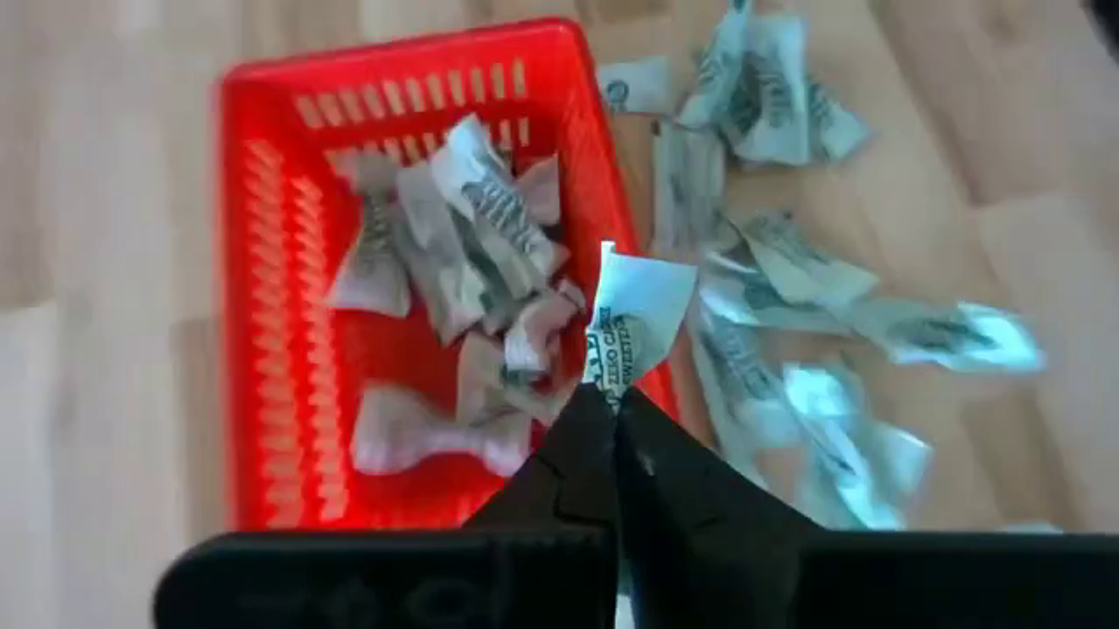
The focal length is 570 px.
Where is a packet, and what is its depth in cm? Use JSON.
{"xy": [403, 430], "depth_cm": 19.0}
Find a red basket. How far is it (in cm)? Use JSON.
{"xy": [378, 96], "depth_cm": 18.8}
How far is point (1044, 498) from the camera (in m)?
0.193
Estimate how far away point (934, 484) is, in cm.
19.3
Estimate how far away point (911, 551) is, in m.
0.035
